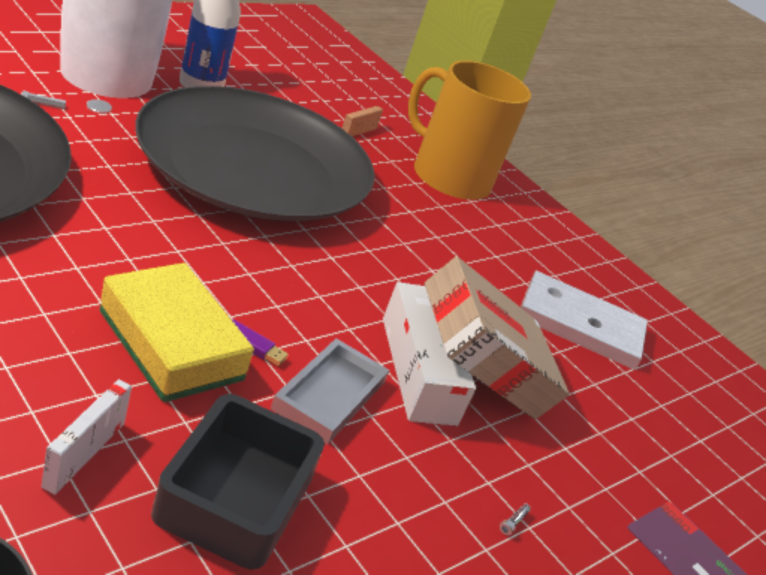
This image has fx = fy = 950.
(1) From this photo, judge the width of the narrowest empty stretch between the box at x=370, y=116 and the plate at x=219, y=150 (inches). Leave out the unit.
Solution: 1.4
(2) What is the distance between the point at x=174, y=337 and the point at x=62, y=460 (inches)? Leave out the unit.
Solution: 4.9
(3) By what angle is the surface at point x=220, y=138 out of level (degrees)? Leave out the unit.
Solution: 0
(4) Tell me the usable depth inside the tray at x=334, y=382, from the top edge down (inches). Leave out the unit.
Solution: 0.3
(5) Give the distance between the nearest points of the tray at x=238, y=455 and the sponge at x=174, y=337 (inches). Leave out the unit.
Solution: 1.2
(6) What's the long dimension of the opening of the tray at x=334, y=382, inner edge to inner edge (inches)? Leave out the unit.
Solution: 2.9
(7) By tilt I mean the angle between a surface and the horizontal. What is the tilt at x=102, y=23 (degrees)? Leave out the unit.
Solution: 89
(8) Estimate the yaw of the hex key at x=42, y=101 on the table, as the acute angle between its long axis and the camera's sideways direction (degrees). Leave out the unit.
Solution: 6
